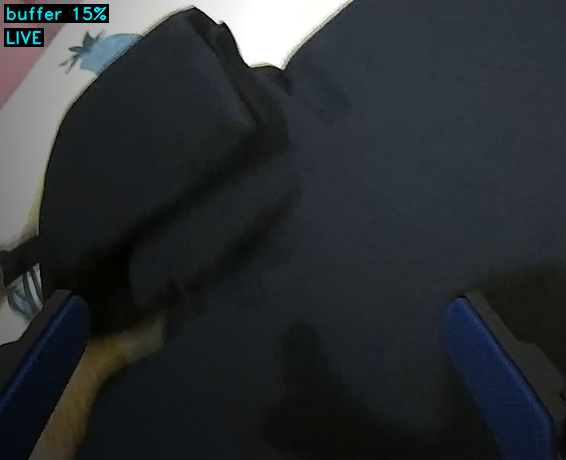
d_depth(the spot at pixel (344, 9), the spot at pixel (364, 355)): 98 mm
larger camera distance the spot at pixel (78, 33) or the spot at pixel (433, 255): the spot at pixel (78, 33)
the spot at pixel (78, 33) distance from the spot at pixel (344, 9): 378 mm
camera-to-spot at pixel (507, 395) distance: 82 mm
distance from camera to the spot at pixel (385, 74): 241 mm
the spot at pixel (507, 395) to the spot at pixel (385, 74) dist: 201 mm
